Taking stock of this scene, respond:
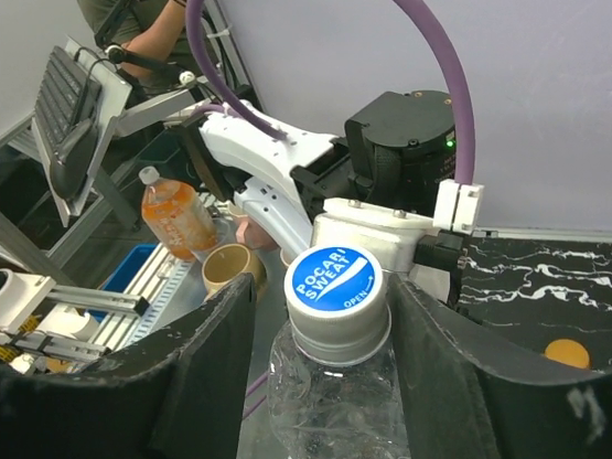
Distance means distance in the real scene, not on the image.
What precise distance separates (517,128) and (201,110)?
44.6 cm

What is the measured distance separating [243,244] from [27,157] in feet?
7.271

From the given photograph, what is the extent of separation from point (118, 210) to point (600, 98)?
7.631ft

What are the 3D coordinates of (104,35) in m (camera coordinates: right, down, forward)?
(-0.542, -0.520, 1.164)

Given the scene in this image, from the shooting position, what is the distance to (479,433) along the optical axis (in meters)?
0.059

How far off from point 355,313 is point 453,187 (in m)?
0.075

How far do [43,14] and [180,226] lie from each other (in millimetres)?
1820

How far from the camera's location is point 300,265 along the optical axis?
12.8 centimetres

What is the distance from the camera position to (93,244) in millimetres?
2419

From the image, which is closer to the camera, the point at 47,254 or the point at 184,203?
the point at 184,203

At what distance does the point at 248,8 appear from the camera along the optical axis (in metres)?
0.632

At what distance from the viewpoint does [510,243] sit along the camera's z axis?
681mm

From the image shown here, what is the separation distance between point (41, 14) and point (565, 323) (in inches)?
93.84

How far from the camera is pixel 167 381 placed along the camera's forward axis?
0.217ft

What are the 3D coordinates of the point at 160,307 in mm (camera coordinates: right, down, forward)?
(-272, 146, 820)

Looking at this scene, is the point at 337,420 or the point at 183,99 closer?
the point at 337,420

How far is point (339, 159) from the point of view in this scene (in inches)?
13.98

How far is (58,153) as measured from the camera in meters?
0.538

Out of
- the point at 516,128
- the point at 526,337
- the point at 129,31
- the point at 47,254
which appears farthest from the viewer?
the point at 47,254

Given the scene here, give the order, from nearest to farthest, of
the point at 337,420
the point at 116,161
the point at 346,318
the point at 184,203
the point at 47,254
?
the point at 346,318 < the point at 337,420 < the point at 184,203 < the point at 47,254 < the point at 116,161

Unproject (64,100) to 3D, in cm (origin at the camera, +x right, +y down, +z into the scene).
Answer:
(-35.0, -18.6, 63.1)

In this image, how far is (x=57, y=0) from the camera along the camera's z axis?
2.034 m
